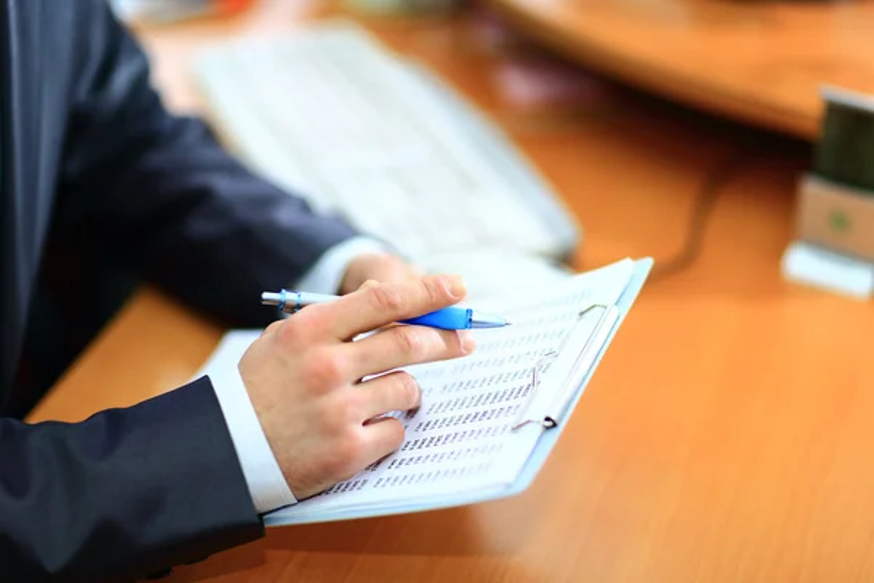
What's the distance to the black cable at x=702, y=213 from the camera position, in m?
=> 1.181
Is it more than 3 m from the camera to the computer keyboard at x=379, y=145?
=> no
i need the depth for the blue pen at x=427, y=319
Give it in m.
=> 0.838
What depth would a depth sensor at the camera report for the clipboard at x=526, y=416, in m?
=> 0.780
